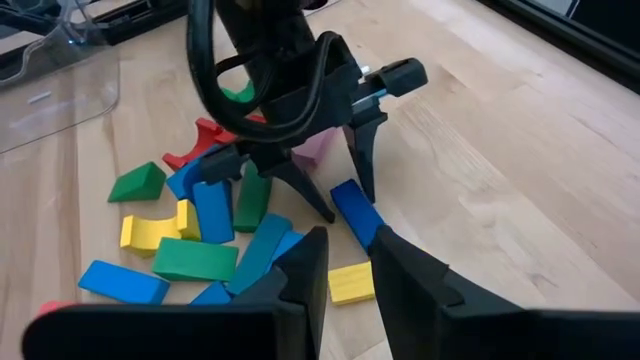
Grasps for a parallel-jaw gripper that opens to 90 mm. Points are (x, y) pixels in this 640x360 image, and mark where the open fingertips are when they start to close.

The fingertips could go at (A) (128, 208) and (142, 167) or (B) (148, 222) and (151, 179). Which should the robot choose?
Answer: A

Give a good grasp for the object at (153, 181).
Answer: [[134, 218], [144, 158]]

